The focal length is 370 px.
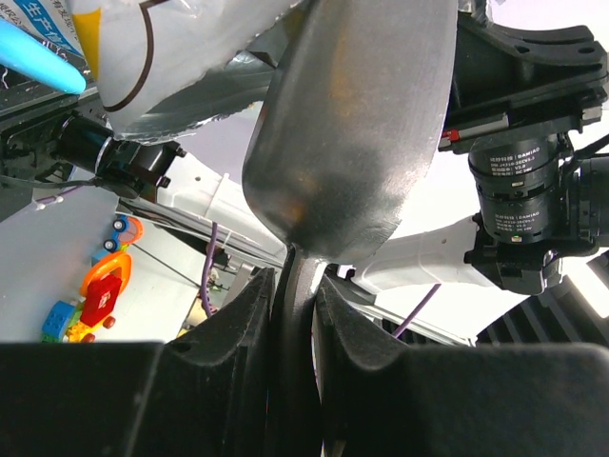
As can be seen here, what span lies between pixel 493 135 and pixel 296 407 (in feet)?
0.70

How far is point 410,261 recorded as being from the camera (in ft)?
1.41

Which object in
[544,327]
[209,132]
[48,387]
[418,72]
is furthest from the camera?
[544,327]

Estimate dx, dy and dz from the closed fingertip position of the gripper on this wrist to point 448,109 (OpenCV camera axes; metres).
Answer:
(0.101, -0.097, 0.093)

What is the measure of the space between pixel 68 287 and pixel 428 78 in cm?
81.1

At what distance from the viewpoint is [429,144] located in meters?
0.10

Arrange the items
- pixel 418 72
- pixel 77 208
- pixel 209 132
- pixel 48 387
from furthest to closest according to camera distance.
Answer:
pixel 209 132, pixel 77 208, pixel 418 72, pixel 48 387

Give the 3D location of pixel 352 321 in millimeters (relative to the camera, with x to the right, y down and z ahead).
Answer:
(13, 22, 91)

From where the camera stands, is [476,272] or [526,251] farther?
[476,272]

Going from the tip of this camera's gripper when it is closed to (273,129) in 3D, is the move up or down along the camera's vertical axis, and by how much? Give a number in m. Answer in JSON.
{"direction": "up", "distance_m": 0.045}

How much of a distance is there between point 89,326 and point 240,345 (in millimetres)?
829

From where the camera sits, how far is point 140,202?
0.77 metres

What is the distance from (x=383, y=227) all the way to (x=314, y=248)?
0.02 meters

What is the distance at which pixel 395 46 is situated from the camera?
89 mm

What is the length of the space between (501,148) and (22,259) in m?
0.59

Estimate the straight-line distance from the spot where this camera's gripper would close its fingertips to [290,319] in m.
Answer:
0.05

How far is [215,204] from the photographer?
0.47m

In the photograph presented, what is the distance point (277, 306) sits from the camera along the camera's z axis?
0.354 ft

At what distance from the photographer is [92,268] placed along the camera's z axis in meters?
0.76

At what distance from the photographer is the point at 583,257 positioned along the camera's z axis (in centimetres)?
31.6

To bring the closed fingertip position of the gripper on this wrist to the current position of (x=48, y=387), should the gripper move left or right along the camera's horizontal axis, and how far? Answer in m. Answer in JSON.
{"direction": "left", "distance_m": 0.019}

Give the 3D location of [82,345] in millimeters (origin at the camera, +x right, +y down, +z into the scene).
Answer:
(-20, 10, 34)

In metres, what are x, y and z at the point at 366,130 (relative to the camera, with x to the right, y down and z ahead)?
(0.017, -0.025, 0.092)

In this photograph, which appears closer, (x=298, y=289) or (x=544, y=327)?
(x=298, y=289)

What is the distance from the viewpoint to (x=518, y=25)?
55.9 cm

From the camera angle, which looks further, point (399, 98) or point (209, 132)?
point (209, 132)

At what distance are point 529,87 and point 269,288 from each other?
8.12 inches
